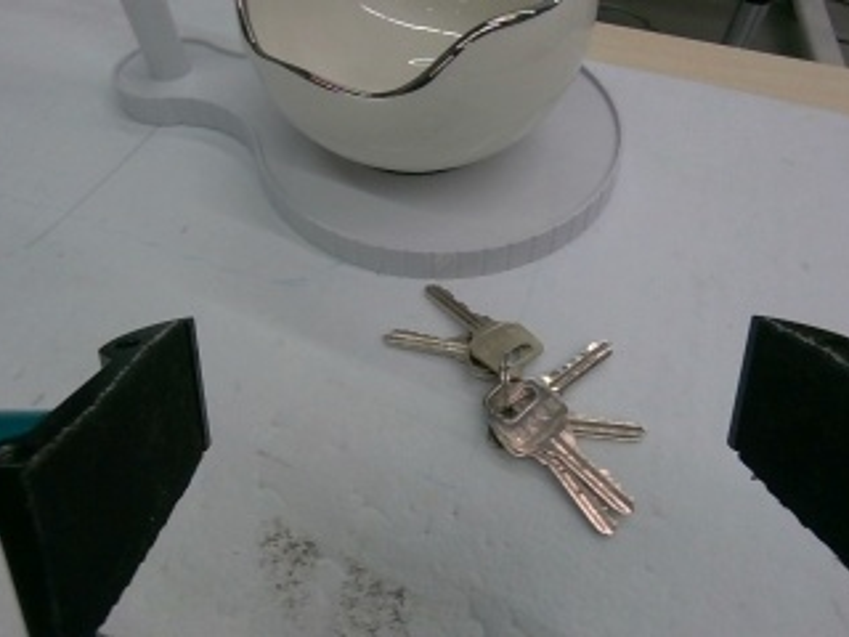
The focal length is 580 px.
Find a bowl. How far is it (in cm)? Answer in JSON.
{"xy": [415, 83], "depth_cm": 18.1}
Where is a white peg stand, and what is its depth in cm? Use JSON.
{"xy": [473, 218], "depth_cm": 23.1}
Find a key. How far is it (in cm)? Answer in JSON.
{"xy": [502, 338], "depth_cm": 20.8}
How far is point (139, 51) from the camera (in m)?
0.303
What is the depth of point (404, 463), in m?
0.188
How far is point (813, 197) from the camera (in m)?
0.255
